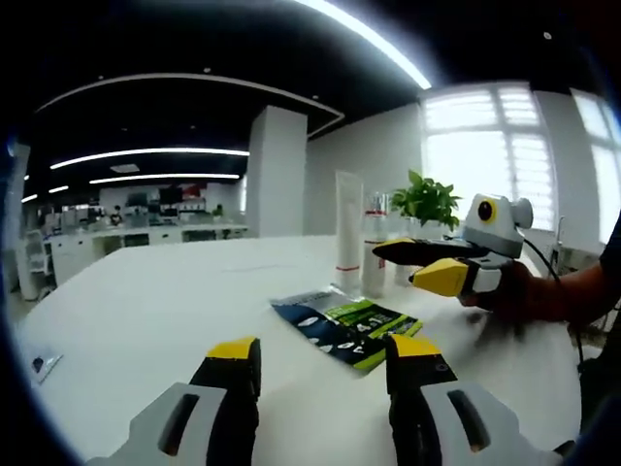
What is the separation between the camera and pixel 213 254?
1.891 feet

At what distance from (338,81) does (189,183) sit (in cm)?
437.2

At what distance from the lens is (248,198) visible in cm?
298.1

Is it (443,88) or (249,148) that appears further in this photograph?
(249,148)

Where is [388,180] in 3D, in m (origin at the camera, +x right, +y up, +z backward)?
(0.960, 0.918, -2.700)

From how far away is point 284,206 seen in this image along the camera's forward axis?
2.873 metres

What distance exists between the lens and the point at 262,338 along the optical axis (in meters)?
0.184

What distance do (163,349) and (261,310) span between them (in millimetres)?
136

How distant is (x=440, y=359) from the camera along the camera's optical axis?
68mm

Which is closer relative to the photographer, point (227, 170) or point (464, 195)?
point (464, 195)

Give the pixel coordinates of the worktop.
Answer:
(146, 301)

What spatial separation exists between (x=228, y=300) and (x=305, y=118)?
333.3cm

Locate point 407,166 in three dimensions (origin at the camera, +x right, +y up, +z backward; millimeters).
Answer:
(1155, 1052, -2445)

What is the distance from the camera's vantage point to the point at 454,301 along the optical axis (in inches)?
10.50

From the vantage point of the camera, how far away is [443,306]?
0.831ft

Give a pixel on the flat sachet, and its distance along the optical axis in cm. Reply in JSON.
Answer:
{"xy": [343, 325], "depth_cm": 20.9}

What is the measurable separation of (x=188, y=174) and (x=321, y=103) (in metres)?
3.900

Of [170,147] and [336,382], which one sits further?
[170,147]

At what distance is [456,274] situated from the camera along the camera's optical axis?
132 mm
